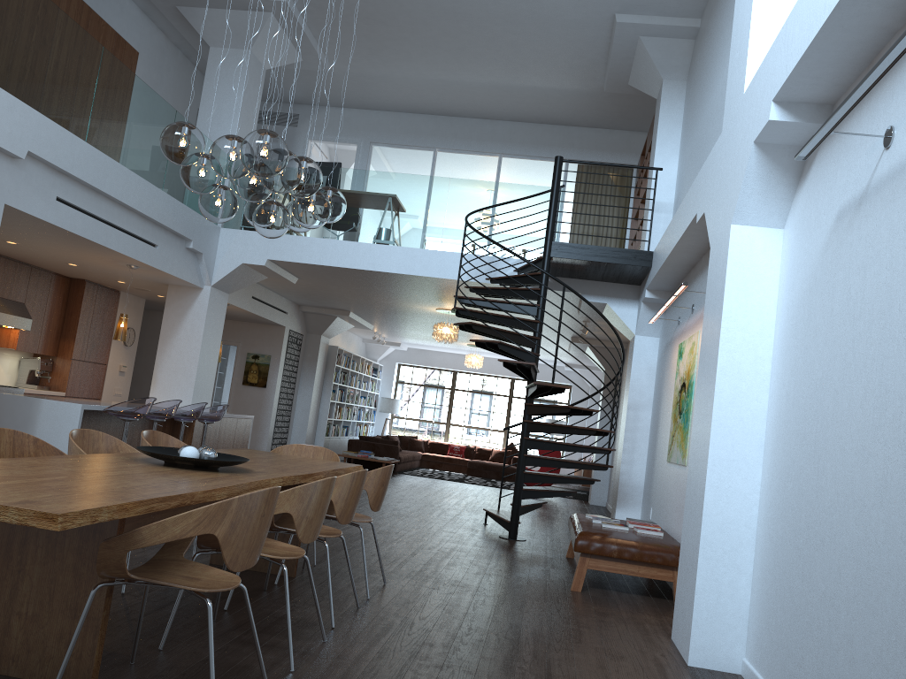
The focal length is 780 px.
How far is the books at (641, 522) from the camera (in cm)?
737.5
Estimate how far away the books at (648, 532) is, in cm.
673.5
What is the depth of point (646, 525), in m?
7.042
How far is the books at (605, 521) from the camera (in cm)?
706.8
